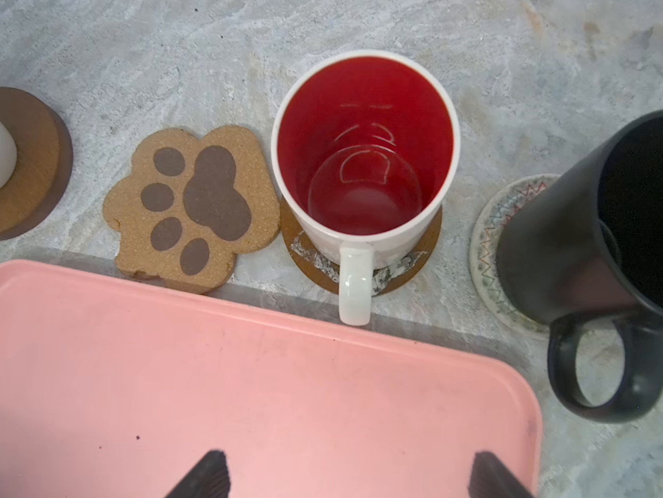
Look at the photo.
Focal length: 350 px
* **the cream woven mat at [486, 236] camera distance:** 235 mm.
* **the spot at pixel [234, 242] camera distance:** 256 mm.
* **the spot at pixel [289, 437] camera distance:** 225 mm.
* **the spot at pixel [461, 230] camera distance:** 244 mm.
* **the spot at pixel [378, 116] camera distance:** 202 mm.
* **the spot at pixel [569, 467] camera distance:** 203 mm.
